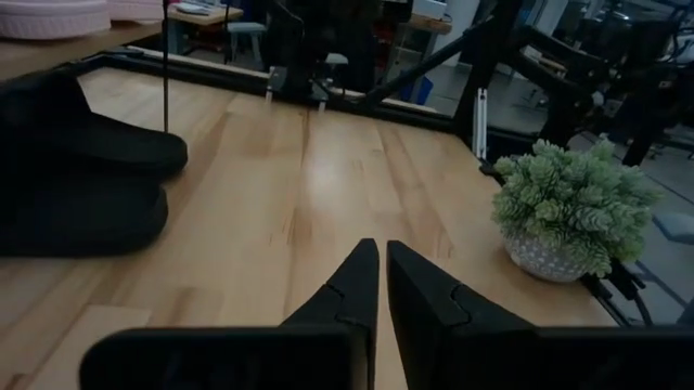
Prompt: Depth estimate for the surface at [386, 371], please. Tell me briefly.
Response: The surface at [386, 371] appears at a camera distance of 24.6 centimetres.

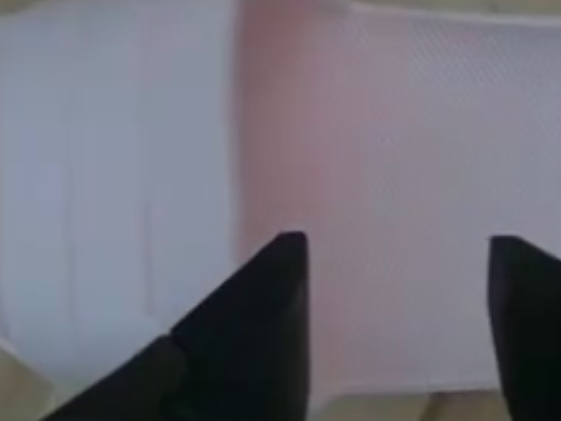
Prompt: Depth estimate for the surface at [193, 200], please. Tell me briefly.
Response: The surface at [193, 200] appears at a camera distance of 15.0 centimetres.

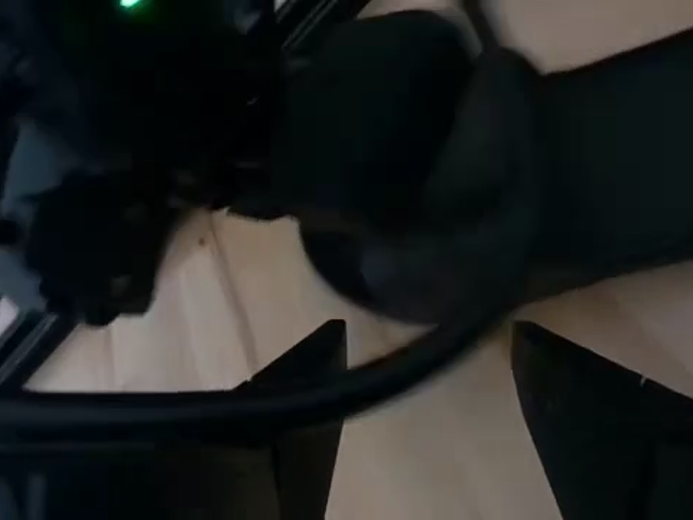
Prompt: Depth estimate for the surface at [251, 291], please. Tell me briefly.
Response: The surface at [251, 291] appears at a camera distance of 36.0 centimetres.

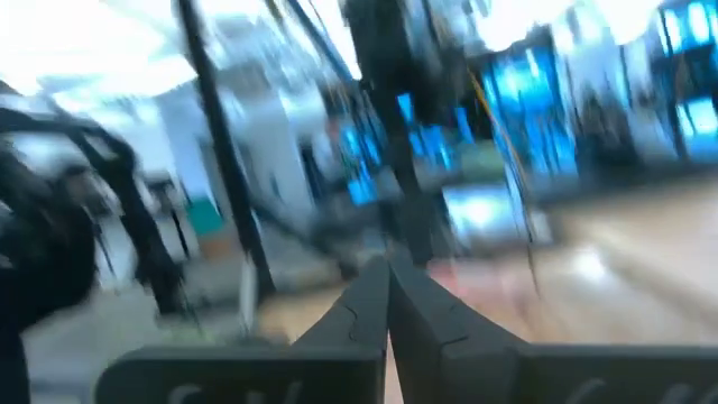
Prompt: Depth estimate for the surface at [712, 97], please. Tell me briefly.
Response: The surface at [712, 97] appears at a camera distance of 284.9 centimetres.

